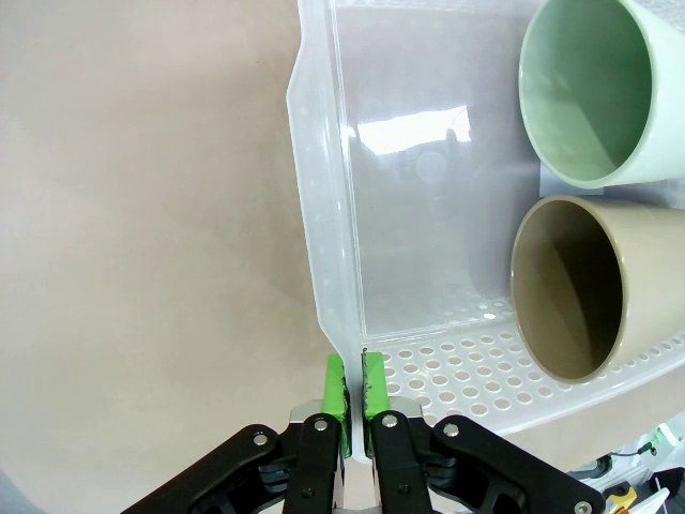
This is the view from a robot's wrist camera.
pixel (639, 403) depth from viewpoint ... 27.4 centimetres
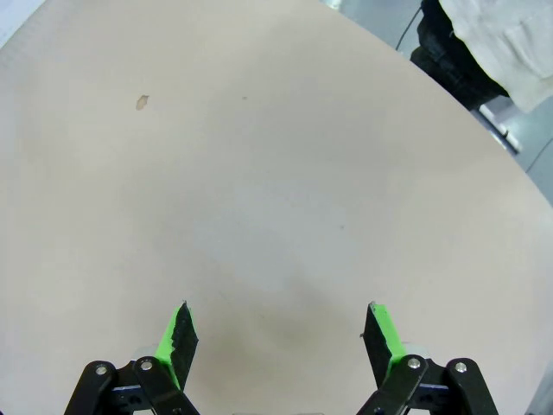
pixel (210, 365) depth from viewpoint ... 22.8 centimetres
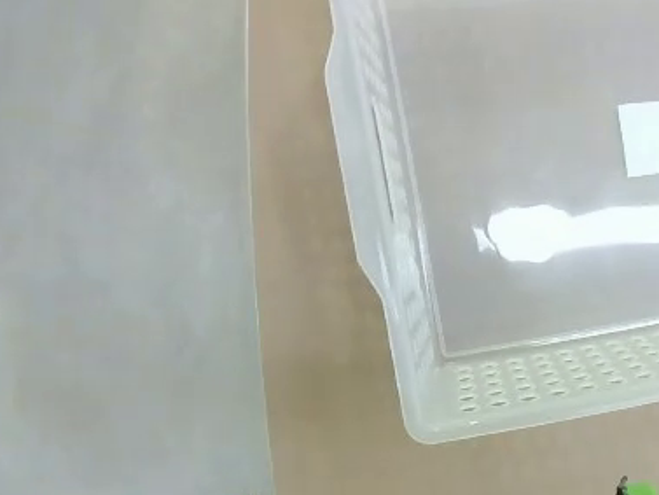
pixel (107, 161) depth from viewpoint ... 122.0 centimetres
